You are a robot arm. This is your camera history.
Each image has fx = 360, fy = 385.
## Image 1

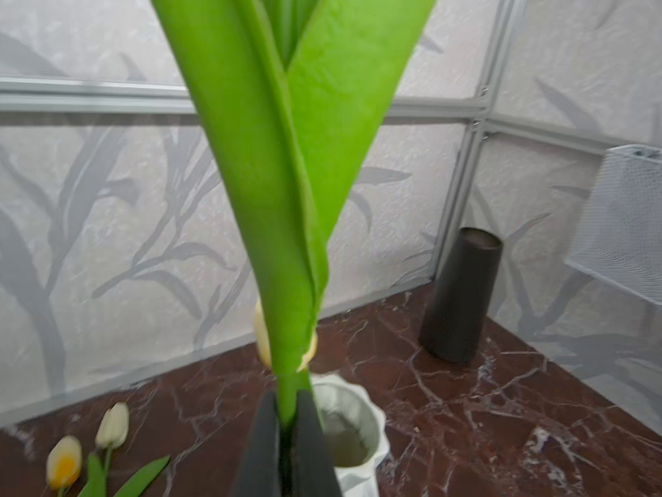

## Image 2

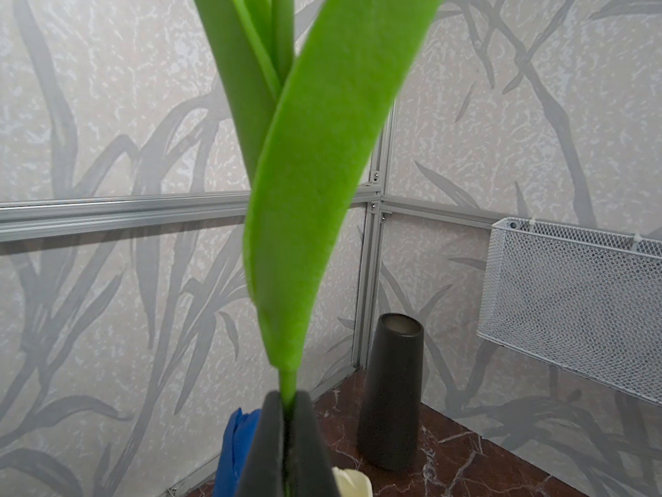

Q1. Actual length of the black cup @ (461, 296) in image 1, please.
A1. 22.3 cm

